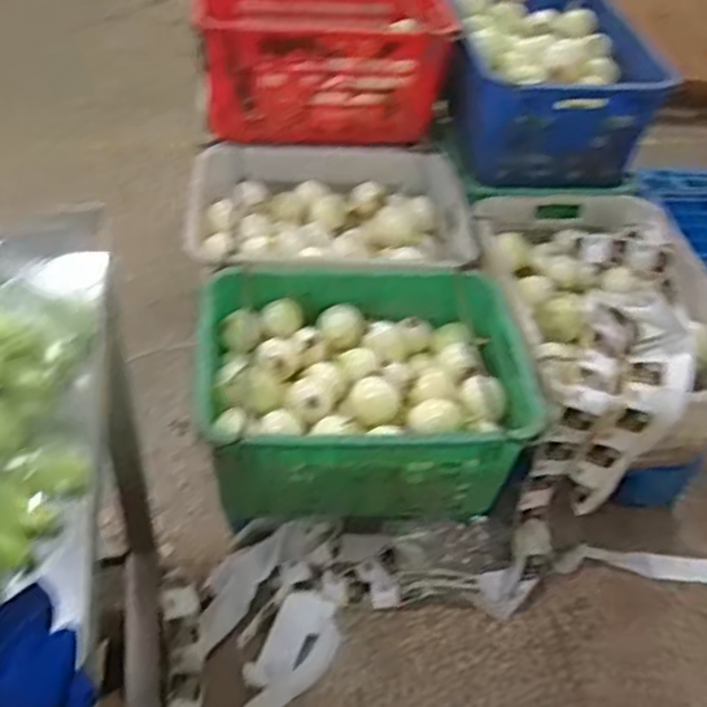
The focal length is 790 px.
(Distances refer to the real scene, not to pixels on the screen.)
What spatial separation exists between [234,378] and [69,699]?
2.596ft

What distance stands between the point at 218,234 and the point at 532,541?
816mm

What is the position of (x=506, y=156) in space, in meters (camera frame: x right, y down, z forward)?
(0.316, -0.410, 1.633)

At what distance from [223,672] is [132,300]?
87.5cm

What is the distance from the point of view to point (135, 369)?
1669 mm

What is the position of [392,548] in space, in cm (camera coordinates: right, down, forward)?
(6.6, 34.0, 141.1)

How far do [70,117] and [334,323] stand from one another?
4.562 feet

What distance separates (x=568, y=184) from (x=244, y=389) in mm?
847

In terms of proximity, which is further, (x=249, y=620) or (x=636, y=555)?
(x=636, y=555)

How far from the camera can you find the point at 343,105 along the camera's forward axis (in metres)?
1.643

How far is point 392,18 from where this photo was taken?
5.742 feet

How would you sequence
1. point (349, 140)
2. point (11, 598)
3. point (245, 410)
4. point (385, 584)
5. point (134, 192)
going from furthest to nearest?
point (134, 192) > point (349, 140) > point (385, 584) > point (245, 410) > point (11, 598)

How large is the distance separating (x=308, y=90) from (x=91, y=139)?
77.1cm

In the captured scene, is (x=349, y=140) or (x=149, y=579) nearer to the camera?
(x=149, y=579)

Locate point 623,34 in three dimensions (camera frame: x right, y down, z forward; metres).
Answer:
(0.599, -0.712, 1.752)

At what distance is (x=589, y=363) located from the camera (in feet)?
4.352

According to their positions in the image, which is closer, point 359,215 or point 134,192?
point 359,215

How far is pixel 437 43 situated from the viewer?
5.183 ft

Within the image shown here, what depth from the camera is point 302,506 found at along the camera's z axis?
4.372 feet

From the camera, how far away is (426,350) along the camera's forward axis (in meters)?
1.428

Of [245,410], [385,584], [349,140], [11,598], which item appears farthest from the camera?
[349,140]

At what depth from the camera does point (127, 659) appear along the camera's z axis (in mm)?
1156

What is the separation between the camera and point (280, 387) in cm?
129.8
